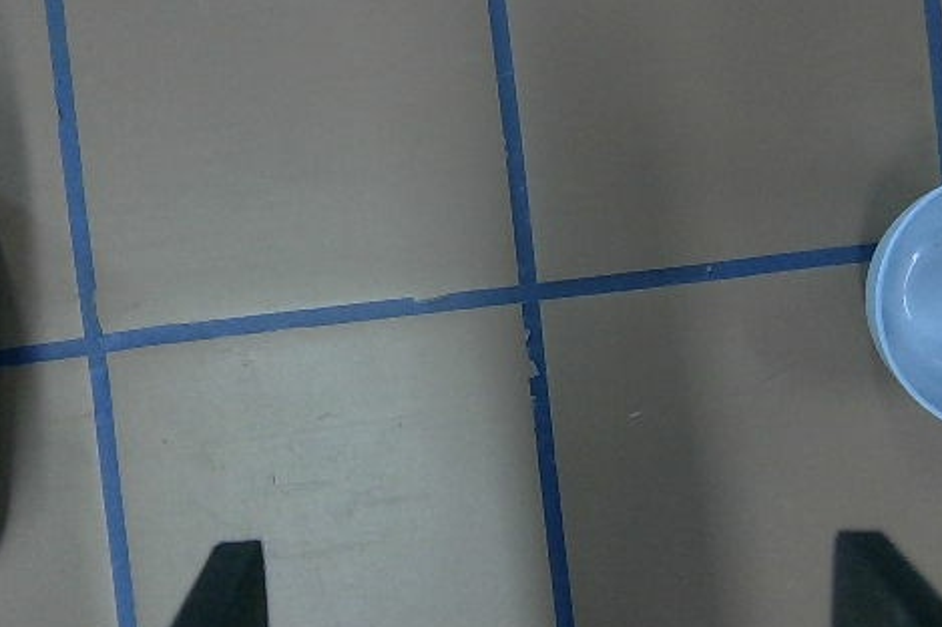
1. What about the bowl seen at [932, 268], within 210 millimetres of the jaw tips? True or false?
false
